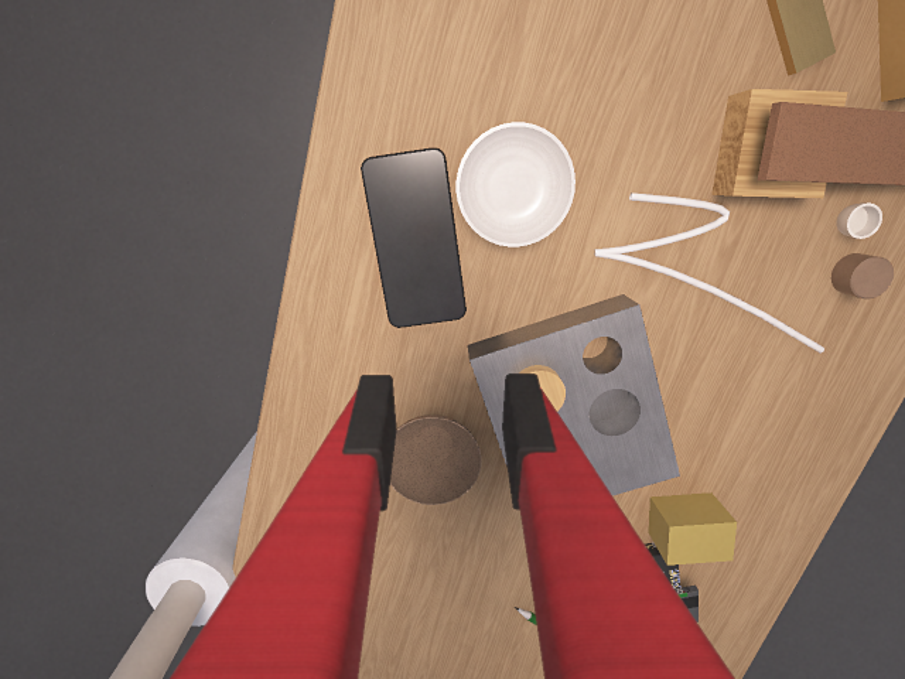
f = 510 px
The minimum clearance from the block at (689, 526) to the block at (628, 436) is 1.9 in.
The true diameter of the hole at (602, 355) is 1.4 in.
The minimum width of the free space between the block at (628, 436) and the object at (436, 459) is 0.7 in.
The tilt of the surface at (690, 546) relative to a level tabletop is 0°.
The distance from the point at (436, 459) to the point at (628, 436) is 7.4 in.
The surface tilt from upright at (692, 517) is 0°.
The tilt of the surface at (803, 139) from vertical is 75°.
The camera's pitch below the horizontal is 73°.
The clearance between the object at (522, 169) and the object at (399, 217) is 0.5 in.
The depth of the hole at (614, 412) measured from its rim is 1.3 in.
